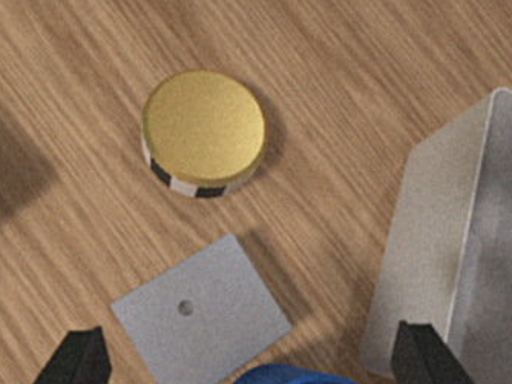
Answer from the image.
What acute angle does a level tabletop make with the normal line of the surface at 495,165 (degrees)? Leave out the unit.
0
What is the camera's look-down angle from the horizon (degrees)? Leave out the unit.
68
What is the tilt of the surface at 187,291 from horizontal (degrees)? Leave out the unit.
0
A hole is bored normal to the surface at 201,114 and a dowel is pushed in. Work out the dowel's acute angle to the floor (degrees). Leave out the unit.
90
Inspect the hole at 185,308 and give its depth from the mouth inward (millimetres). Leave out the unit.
7
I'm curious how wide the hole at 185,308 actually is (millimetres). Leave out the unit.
9
